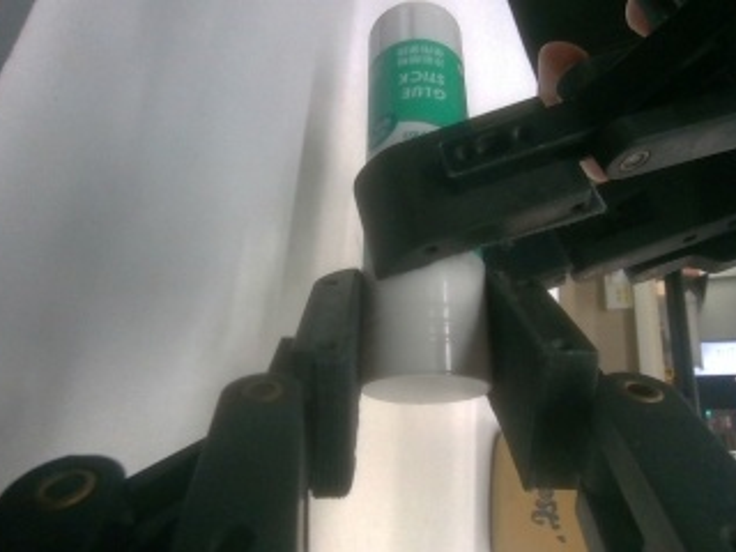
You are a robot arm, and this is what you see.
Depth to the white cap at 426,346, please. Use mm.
About 76 mm
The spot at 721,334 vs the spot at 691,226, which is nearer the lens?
The spot at 691,226
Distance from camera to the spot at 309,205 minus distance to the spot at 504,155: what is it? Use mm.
About 81 mm
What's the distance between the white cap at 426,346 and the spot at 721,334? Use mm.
About 3913 mm
